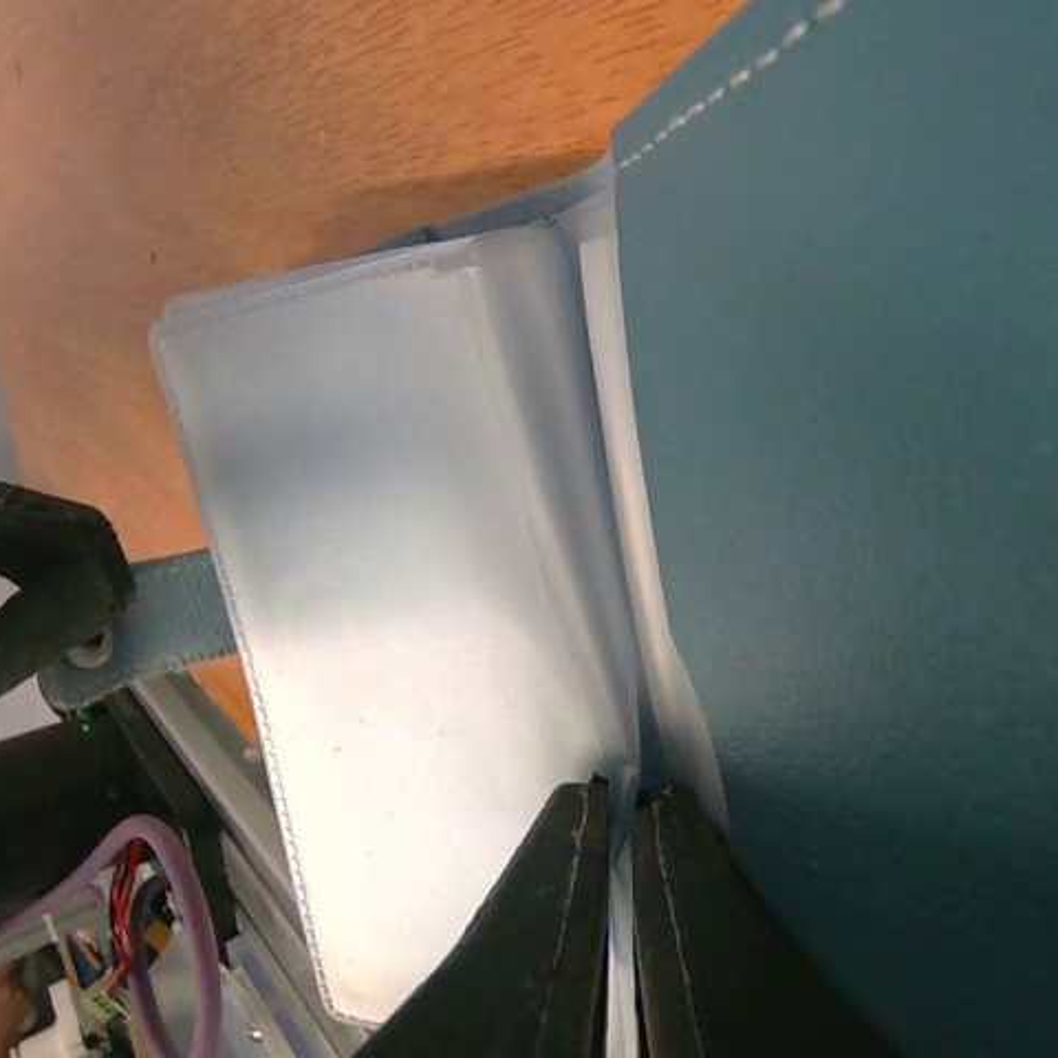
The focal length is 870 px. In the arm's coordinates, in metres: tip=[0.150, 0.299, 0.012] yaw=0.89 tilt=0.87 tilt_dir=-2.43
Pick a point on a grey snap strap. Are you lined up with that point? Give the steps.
Grey snap strap: at (91, 671)
Where the gripper would land, going straight down: (623, 830)
Error right in the picture: about -0.097 m
Error up in the picture: about -0.007 m, after correcting for the viewing angle (in raw pixels, the point is above the landing spot)
Picture right, in the arm's axes = (cos(yaw), sin(yaw)) = (cos(0.89), sin(0.89)) = (0.629, 0.777)
Picture up, in the arm's axes = (-sin(yaw), cos(yaw)) = (-0.777, 0.629)
Move = error right * picture right + error up * picture up = -0.097 * (0.629, 0.777) + (-0.007) * (-0.777, 0.629) = (-0.056, -0.080) m
Target = tip + move = (0.150, 0.299) + (-0.056, -0.080) = (0.094, 0.219) m
Distance to move = sqrt((-0.056)^2 + (-0.080)^2) = 0.098 m
Lined up (within 0.02 m)? 0.098 >= 0.02, so no
